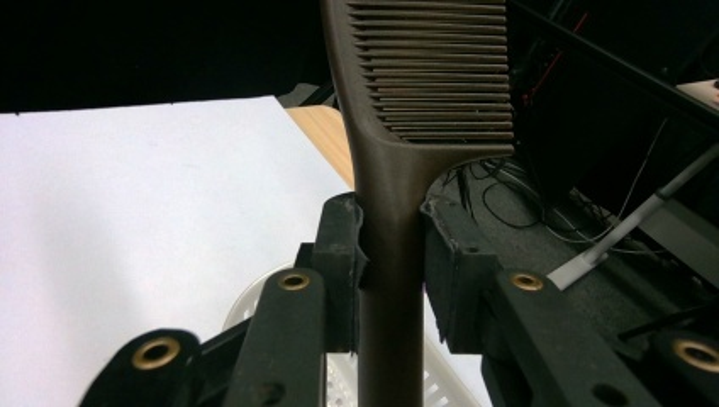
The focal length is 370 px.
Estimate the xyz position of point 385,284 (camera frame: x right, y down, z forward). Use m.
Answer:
(0.007, 0.020, 0.092)

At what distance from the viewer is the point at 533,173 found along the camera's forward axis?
1.575 meters

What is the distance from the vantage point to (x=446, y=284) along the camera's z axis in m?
0.077

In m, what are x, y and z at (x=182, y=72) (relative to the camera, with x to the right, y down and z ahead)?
(-0.446, -0.331, 0.926)

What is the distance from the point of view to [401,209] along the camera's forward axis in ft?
0.305

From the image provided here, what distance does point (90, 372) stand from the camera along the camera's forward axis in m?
0.202

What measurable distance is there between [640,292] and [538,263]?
42.2cm

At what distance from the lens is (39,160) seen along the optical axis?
0.292 m

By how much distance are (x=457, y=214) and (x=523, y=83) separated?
5.938ft

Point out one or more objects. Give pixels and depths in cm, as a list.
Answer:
- brown comb (399, 128): 9.7 cm

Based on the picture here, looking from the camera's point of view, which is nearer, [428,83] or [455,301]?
[455,301]

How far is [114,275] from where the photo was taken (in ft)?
0.800

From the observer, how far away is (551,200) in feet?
4.798

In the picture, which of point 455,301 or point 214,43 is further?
point 214,43

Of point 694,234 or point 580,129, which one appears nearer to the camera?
point 694,234

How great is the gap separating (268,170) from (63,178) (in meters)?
0.162

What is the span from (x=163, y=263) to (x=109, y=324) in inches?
2.01

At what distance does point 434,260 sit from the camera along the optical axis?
3.38 inches
